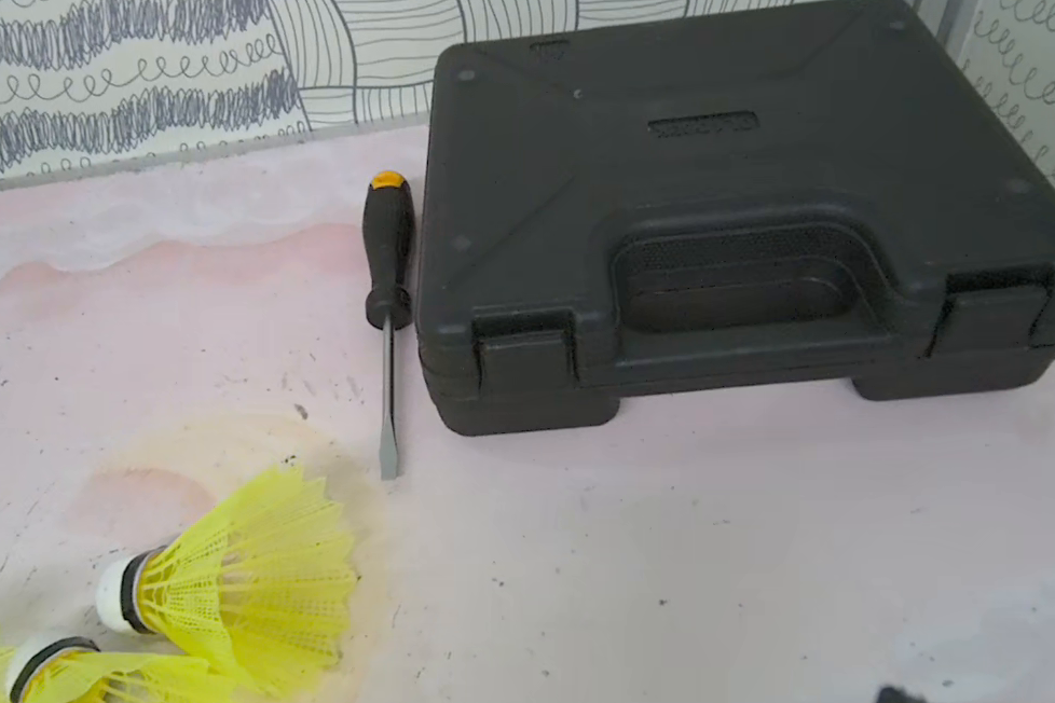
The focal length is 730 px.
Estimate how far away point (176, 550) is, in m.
0.231
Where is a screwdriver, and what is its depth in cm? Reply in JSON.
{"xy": [389, 216], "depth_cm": 34.4}
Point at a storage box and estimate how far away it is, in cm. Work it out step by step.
Location: (742, 197)
Edges: (420, 240), (1047, 183)
Span in pixels = √((1047 − 420)² + (240 − 183)²) = 630 px
Physical span ≈ 22.2 cm
Depth = focal length × physical span / span in pixels = 730 × 22.2 / 630 = 25.7 cm
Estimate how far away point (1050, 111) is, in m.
0.384
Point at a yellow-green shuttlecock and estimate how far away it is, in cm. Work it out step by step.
Location: (238, 593)
Edges: (197, 522), (294, 689)
Span in pixels = √((294 − 197)² + (689 − 522)²) = 193 px
Physical span ≈ 5.5 cm
Depth = focal length × physical span / span in pixels = 730 × 5.5 / 193 = 20.8 cm
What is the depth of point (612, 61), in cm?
33.2
